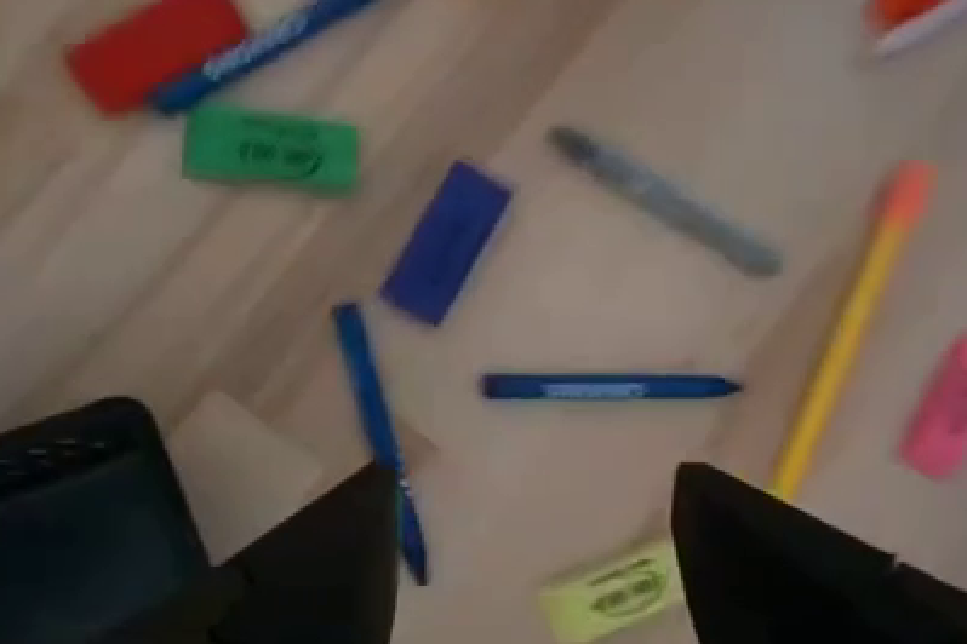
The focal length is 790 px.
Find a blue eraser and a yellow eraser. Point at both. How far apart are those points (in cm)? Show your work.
Blue eraser: at (447, 240), depth ≈ 23.8 cm
Yellow eraser: at (611, 594), depth ≈ 25.1 cm
Offset across the image ≈ 12.3 cm
Depth offset = 25.1 - 23.8 = 1.3 cm
Distance = √(offset across the image² + depth offset²) = √(12.3² + 1.3²) = 12.4 cm
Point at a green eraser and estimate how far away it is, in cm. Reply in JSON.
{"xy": [272, 151], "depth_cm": 22.4}
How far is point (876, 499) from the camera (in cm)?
27.8
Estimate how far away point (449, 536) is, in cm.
24.5
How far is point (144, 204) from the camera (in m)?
0.223
